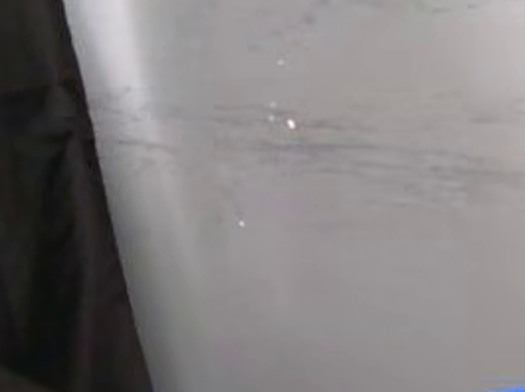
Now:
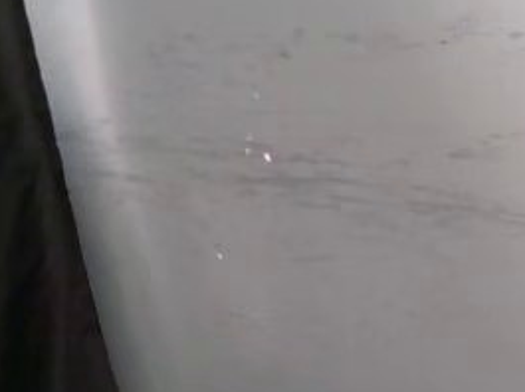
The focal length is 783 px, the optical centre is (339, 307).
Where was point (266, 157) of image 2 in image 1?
[290, 124]
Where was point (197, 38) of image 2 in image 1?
[223, 5]
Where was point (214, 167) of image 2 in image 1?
[239, 134]
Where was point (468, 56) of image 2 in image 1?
[494, 20]
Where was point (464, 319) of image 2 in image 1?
[487, 284]
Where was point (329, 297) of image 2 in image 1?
[353, 264]
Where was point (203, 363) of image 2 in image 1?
[226, 330]
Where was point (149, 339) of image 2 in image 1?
[173, 307]
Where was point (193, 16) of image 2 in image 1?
out of view
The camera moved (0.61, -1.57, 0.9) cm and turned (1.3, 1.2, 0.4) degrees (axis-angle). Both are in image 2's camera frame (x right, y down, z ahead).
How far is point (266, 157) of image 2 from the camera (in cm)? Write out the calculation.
Same point in image 1: (290, 124)
Lens distortion: small
With the camera's turn undone = (290, 124) rotated by (-1.3, -1.2, -0.4) degrees = (273, 143)
Shift in y = 143 - 157 = -14 px
Pixels from centre = 143 - 307 = -164 px
Depth = (focal length * move down - pixels from centre * move ahead) / shift = (783 * (-1.57) - (-164) * 0.9) / (-14) = (-1229.31 - (-147.6)) / (-14) = -1081.71 / (-14) = 77.3 cm
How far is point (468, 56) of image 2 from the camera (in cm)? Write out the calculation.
Same point in image 1: (494, 20)
Lens distortion: small
With the camera's turn undone = (494, 20) rotated by (-1.3, -1.2, -0.4) degrees = (474, 40)
Shift in y = 40 - 56 = -16 px
Pixels from centre = 40 - 307 = -267 px
Depth = (focal length * move down - pixels from centre * move ahead) / shift = (783 * (-1.57) - (-267) * 0.9) / (-16) = (-1229.31 - (-240.3)) / (-16) = -989.01 / (-16) = 61.8 cm
